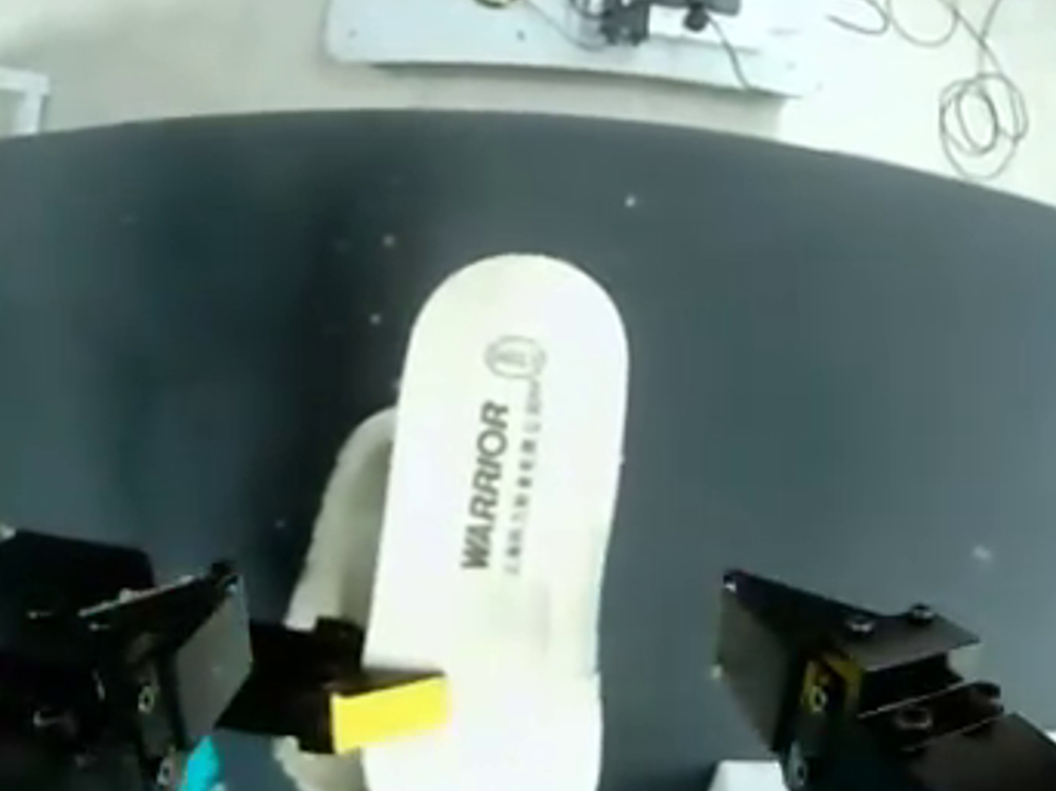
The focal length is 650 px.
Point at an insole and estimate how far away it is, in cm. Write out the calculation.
Position in the image: (509, 530)
Endpoints: (373, 568), (600, 585)
Size in the image = sqrt((600 - 373)^2 + (585 - 568)^2) = 228 px
Physical size: about 6.9 cm
Distance = focal length * physical size / size in the image = 650 * 6.9 / 228 = 19.7 cm
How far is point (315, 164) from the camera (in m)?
0.33
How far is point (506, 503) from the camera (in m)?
0.19
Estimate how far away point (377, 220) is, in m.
0.33
